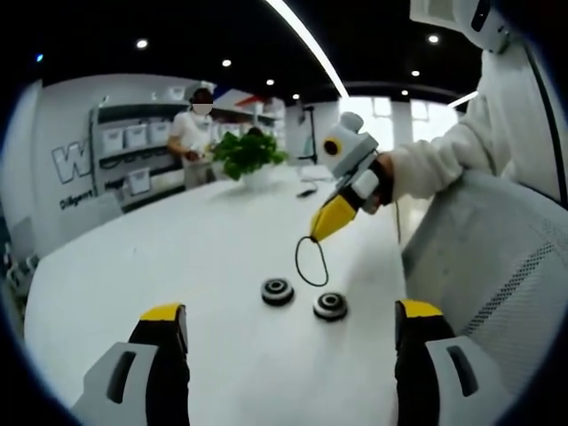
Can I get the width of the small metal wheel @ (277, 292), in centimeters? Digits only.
4.3

